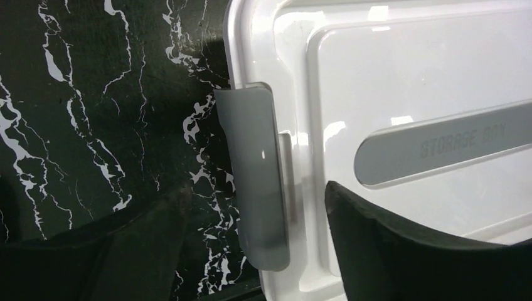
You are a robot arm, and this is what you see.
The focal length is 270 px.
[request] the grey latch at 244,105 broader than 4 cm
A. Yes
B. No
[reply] B
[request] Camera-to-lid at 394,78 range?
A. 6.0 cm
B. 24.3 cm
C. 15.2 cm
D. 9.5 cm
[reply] C
